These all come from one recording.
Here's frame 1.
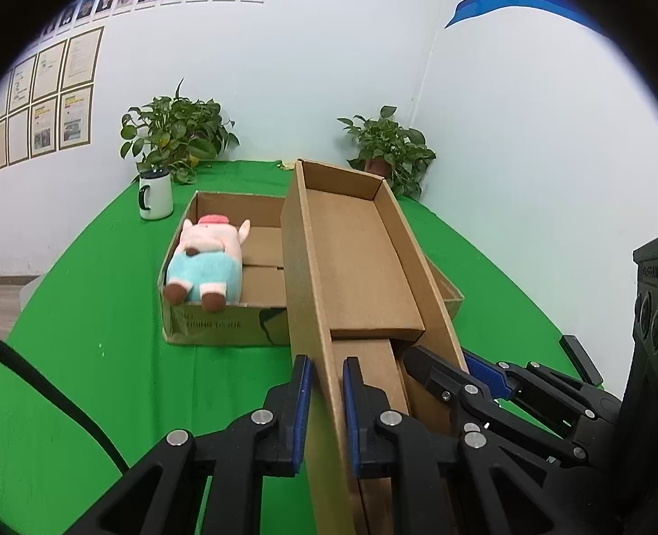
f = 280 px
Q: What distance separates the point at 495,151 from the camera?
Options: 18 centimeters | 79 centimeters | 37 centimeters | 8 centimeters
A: 79 centimeters
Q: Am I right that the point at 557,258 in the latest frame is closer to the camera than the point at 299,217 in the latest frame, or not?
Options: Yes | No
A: No
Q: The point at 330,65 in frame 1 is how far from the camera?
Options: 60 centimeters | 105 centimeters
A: 105 centimeters
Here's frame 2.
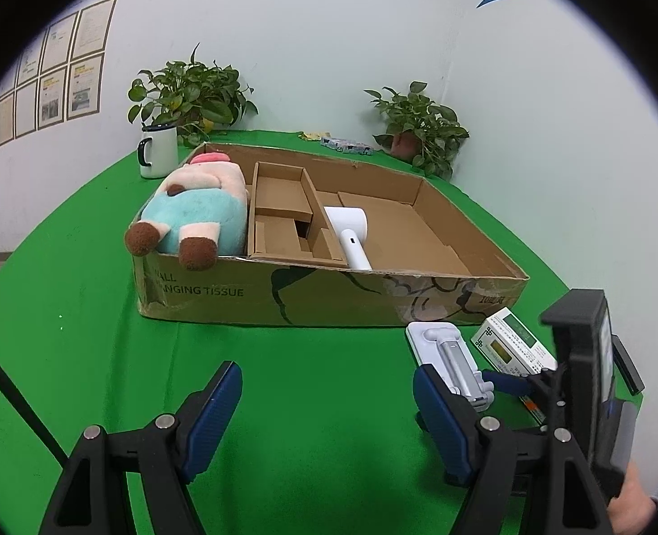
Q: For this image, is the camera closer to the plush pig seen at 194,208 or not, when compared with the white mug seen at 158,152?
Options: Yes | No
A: Yes
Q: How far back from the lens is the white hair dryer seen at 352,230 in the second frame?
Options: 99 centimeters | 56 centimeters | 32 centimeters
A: 32 centimeters
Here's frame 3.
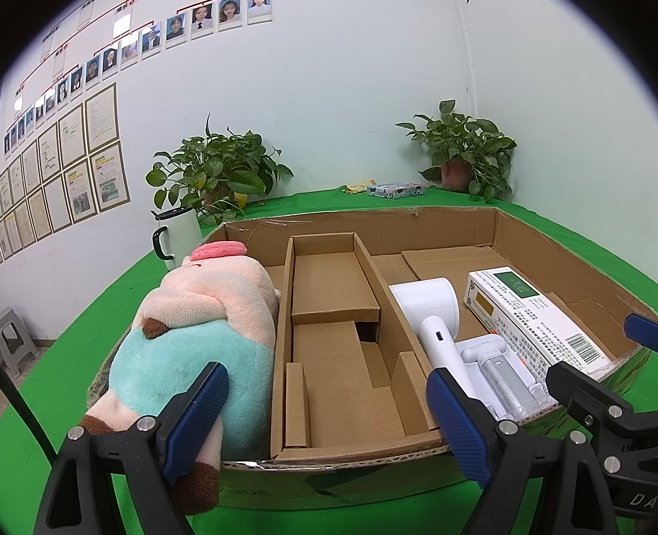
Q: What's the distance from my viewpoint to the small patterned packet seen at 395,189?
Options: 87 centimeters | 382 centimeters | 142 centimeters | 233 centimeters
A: 87 centimeters
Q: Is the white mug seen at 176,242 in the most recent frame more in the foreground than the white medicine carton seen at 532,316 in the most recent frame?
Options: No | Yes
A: No
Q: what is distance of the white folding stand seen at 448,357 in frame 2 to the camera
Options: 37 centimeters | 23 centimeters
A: 23 centimeters
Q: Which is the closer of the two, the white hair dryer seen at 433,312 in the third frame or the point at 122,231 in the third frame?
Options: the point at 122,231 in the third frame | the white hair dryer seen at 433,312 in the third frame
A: the white hair dryer seen at 433,312 in the third frame
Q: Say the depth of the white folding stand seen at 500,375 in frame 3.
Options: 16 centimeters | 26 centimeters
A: 16 centimeters
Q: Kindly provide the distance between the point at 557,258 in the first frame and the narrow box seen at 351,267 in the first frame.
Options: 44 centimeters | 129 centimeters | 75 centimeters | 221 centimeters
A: 75 centimeters
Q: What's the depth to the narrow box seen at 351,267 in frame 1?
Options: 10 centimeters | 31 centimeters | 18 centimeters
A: 18 centimeters
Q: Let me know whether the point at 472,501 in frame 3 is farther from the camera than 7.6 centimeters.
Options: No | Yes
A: Yes
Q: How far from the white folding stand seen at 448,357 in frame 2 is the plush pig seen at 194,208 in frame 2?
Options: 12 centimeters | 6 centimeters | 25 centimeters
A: 25 centimeters
